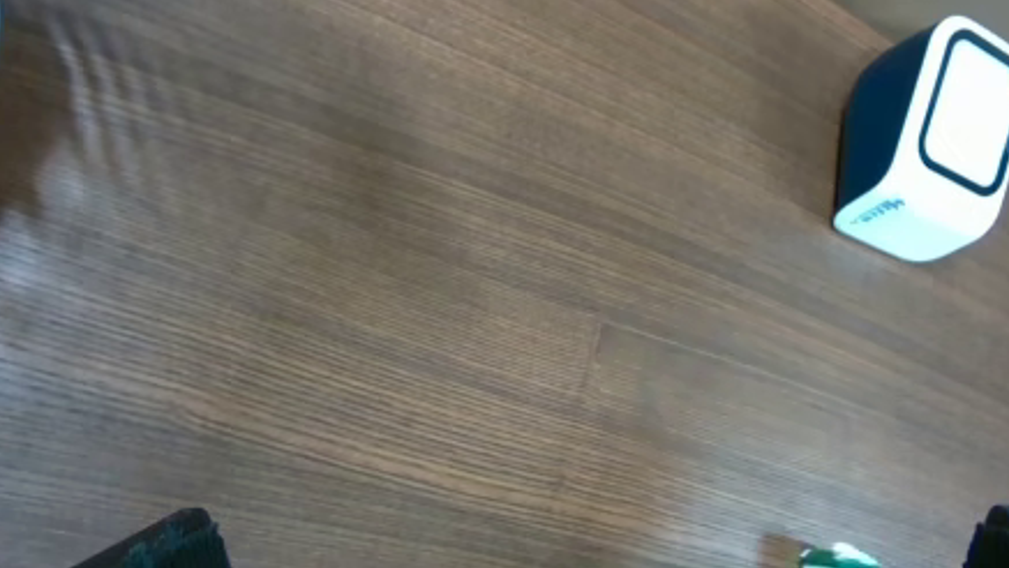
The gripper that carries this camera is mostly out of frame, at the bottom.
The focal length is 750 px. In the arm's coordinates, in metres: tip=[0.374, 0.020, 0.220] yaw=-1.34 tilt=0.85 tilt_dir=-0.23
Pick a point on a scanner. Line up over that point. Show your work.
Scanner: pixel (929, 142)
Where the gripper would land: (331, 512)
Offset right in the image ≈ 0.289 m
Offset up in the image ≈ 0.200 m
Image right, in the arm's axes = (cos(yaw), sin(yaw)) = (cos(-1.34), sin(-1.34)) = (0.229, -0.973)
Image up, in the arm's axes = (-sin(yaw), cos(yaw)) = (0.973, 0.229)
Move = offset right × image right + offset up × image up = 0.289 × (0.229, -0.973) + 0.200 × (0.973, 0.229) = (0.261, -0.235) m
New position = tip + move = (0.374, 0.020) + (0.261, -0.235) = (0.635, -0.215) m
Length of the move = √(0.261² + (-0.235)²) = 0.351 m
Lined up already (within 0.02 m)? 0.351 ≥ 0.02, so no
